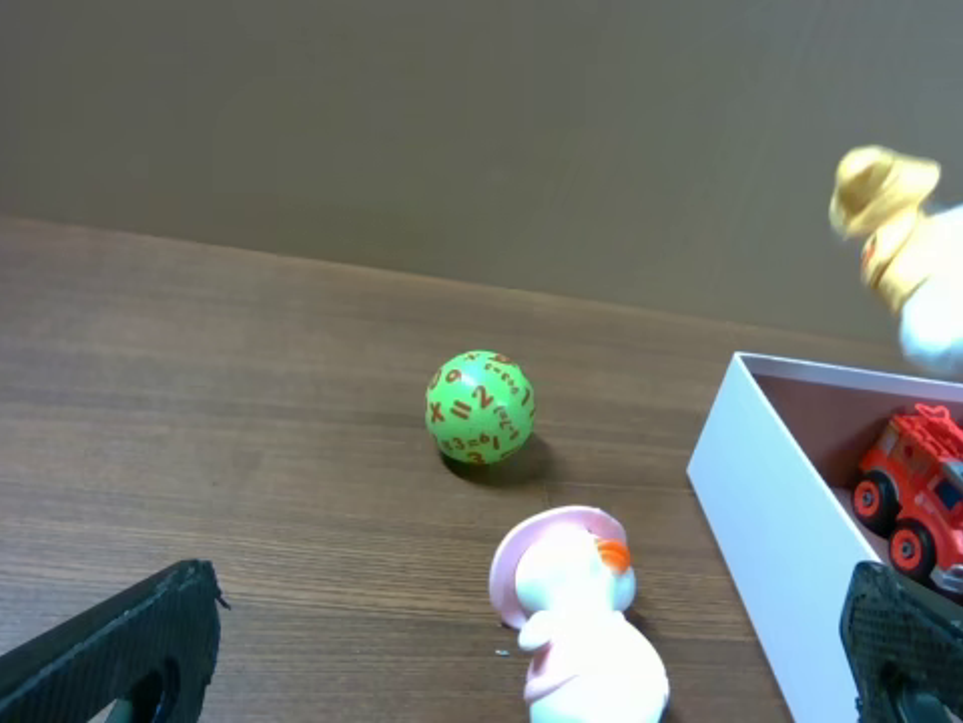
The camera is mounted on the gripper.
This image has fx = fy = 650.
Q1. After swapping the positions of the green ball and the red toy truck in an editor, which side of the red toy truck is the green ball on, right or left?
1: left 2: right
A1. 2

Q2. The red toy truck would fall on which page of a book spread, right or left, if the image is printed mirrored?
1: left 2: right
A2. 1

Q3. With scissors working up from the picture's bottom, which of the green ball or the pink hat do they reach first?
1: the pink hat 2: the green ball
A3. 1

